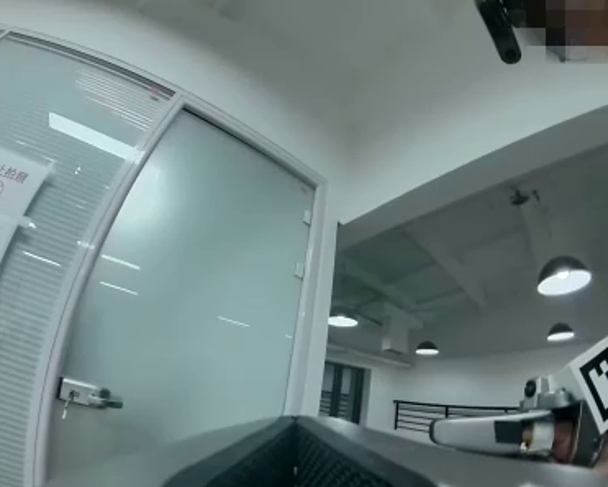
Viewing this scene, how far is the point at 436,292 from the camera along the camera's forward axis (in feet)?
14.934

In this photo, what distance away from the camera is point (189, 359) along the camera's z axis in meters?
0.749

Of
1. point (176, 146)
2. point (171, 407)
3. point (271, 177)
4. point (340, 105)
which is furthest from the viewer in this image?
point (340, 105)

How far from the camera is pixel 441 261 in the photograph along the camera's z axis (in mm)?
3685

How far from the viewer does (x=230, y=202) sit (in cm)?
110.6

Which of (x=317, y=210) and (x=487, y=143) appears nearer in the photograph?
(x=487, y=143)

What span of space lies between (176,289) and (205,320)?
158 mm

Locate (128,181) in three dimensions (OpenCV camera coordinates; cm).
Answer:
(-64.0, -25.7, 81.5)

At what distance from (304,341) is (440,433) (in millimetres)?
934

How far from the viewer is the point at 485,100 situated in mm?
1090

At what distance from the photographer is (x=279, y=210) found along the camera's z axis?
4.170ft

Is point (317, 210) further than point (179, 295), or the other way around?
point (317, 210)

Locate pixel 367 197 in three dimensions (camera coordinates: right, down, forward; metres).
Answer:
(0.366, -0.271, 1.430)

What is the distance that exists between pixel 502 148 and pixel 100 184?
5.167 ft

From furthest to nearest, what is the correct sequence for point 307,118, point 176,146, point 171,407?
point 307,118, point 176,146, point 171,407

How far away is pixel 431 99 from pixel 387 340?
3360 millimetres

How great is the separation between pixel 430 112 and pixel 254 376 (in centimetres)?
172.4

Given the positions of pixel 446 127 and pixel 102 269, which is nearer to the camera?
pixel 102 269

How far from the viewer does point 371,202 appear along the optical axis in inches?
54.34

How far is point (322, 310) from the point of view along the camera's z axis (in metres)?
1.145

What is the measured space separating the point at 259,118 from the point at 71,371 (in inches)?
56.94

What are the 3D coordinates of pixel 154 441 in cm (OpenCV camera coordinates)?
(-49.8, 62.4, 56.0)

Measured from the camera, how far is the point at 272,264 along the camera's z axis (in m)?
1.125
